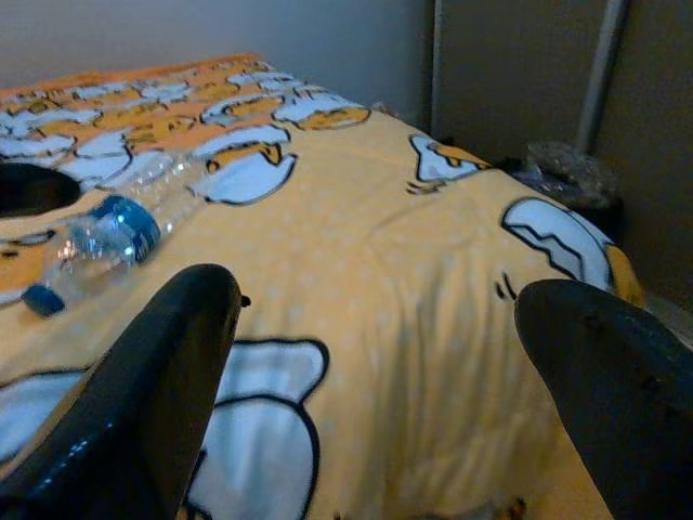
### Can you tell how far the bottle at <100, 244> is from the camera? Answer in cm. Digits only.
36.2

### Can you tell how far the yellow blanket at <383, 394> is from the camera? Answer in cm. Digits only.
31.1

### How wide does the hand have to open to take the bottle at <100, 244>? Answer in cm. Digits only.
6.1

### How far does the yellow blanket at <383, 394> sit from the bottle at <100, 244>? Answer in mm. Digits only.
258

